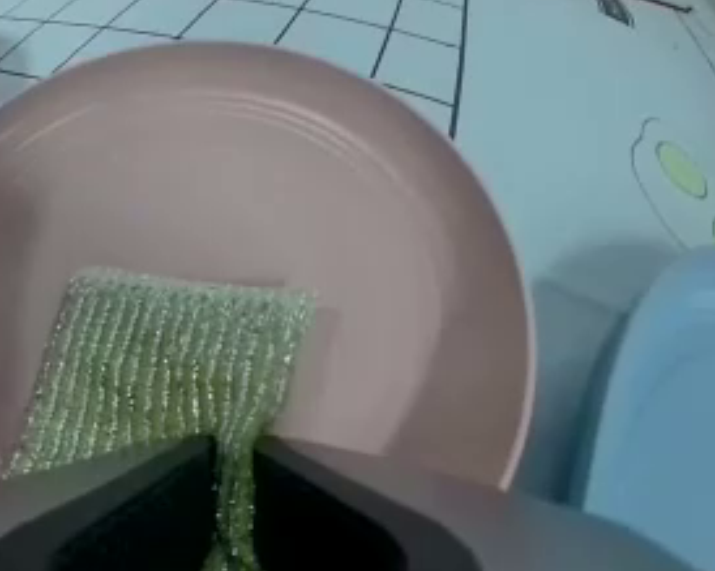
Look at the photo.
(1) I'm wondering how far the spot at pixel <424, 384> is from the green cloth at pixel <173, 361>. Measure in mm.
Solution: roughly 84 mm
(2) Can you estimate how far the spot at pixel <272, 183> is from the spot at pixel <212, 9> (mm)?
Solution: roughly 184 mm
(3) depth check: the green cloth at pixel <173, 361> beyond the spot at pixel <272, 183>?
Solution: no
